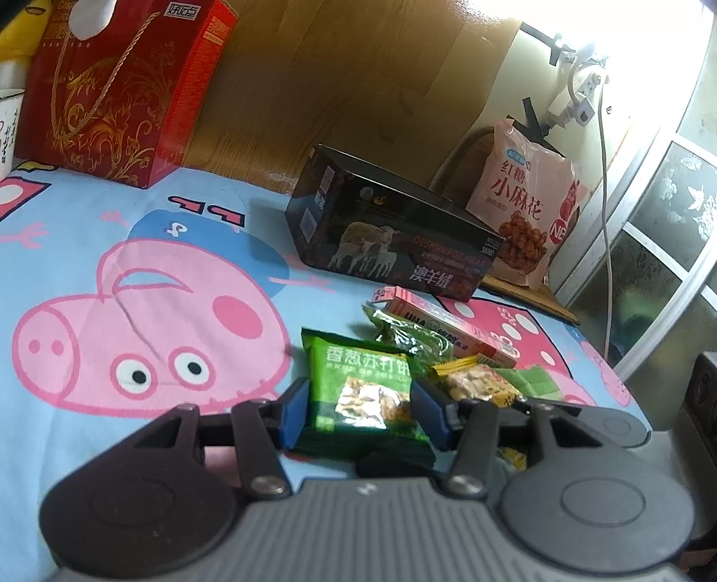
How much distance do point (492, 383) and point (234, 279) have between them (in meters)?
0.191

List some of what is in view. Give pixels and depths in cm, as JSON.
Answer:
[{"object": "cartoon sheet", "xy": [90, 251], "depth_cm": 15.9}, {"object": "shiny printed dark box", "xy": [394, 241], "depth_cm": 28.5}, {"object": "green cracker packet", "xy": [363, 387], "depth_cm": 15.1}]

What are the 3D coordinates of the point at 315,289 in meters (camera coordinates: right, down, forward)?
(-0.039, -0.014, 0.249)

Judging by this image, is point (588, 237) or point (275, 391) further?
point (588, 237)

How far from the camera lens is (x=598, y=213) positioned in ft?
2.018

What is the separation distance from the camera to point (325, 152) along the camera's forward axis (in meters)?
0.288

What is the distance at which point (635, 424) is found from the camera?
5.43 inches

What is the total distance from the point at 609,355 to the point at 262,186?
2.418 ft

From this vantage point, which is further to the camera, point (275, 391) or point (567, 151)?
point (567, 151)

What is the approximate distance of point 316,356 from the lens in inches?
6.23

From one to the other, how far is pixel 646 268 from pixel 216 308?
785 mm

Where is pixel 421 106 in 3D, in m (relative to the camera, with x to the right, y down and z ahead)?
(0.075, -0.278, 0.396)

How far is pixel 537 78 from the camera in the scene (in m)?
0.413

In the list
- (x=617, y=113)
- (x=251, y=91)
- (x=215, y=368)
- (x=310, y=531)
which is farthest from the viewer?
(x=617, y=113)

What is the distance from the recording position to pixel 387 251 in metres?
0.290

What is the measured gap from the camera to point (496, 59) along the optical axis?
36.1 cm

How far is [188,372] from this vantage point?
0.142 meters

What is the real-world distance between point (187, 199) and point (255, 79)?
18.9cm
